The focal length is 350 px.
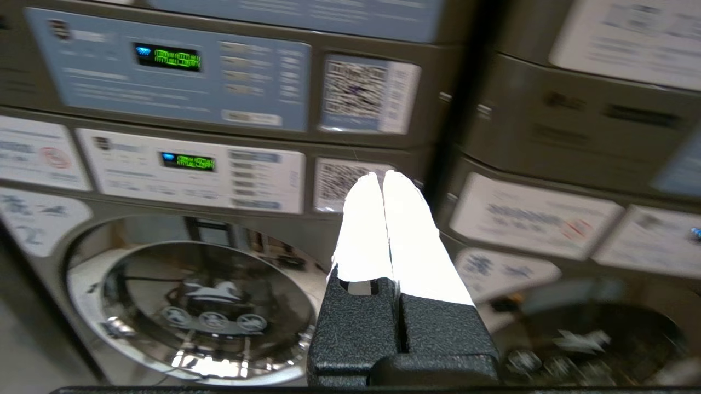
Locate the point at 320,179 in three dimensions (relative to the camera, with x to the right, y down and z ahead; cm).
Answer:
(-4.2, -2.4, 48.4)

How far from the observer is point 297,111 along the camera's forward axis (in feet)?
1.36

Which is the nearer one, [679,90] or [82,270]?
[679,90]

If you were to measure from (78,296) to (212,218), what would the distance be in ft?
1.25

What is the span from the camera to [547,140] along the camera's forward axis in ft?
1.35

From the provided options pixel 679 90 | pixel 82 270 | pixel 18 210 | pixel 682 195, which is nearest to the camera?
pixel 679 90

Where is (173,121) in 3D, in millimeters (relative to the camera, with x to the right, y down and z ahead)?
(-212, -90, 422)

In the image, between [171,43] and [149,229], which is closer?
[171,43]

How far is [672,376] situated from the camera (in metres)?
0.72

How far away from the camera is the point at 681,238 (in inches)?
18.63

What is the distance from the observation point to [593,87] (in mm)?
367

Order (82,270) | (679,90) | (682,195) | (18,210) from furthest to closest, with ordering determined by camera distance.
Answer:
1. (82,270)
2. (18,210)
3. (682,195)
4. (679,90)

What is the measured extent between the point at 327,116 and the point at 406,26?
13.0cm

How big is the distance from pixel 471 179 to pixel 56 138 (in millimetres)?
536

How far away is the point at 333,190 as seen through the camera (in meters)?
0.50

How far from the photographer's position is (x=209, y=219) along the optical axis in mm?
532

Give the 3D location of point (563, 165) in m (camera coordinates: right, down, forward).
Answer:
(0.257, -0.038, 0.427)

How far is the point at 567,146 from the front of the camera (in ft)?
1.35

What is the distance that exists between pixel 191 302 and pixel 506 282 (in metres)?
0.57

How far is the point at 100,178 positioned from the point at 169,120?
0.15m

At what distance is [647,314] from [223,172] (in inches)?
28.89

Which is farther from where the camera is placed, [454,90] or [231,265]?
[231,265]

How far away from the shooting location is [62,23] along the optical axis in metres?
0.35
